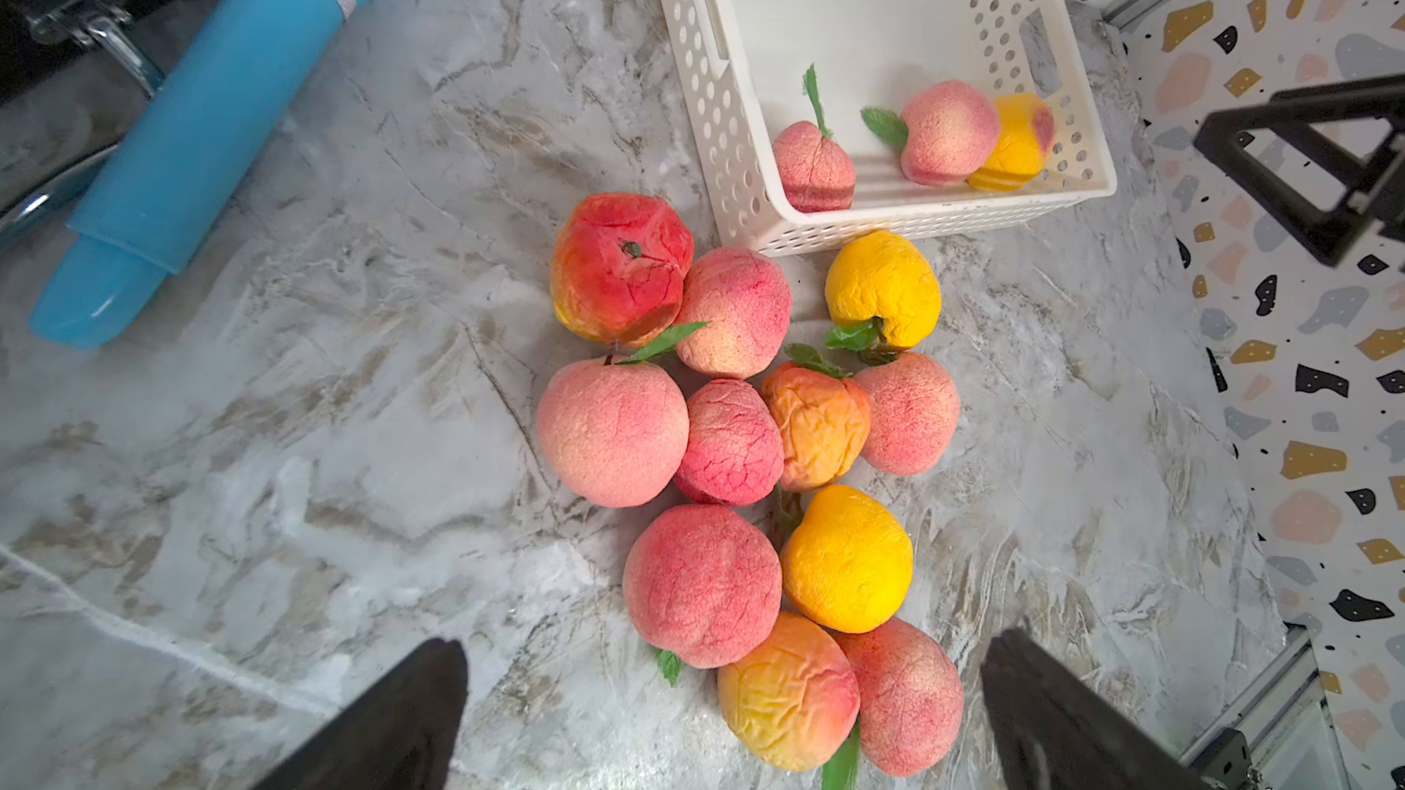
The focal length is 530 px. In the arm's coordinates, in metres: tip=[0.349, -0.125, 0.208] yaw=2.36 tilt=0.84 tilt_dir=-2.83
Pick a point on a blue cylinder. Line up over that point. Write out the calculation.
Blue cylinder: pixel (220, 105)
Where the gripper would land: (542, 564)
Offset right in the picture ~ -0.142 m
Offset up in the picture ~ 0.169 m
Picture right, in the arm's axes = (cos(yaw), sin(yaw)) = (cos(2.36), sin(2.36)) = (-0.710, 0.704)
Picture up, in the arm's axes = (-sin(yaw), cos(yaw)) = (-0.704, -0.710)
Move = offset right * picture right + offset up * picture up = -0.142 * (-0.710, 0.704) + 0.169 * (-0.704, -0.710) = (-0.018, -0.220) m
Goal = tip + move = (0.349, -0.125) + (-0.018, -0.220) = (0.331, -0.345) m
Distance to move = sqrt((-0.018)**2 + (-0.220)**2) = 0.221 m
Already lined up (within 0.02 m)? 0.221 >= 0.02, so no
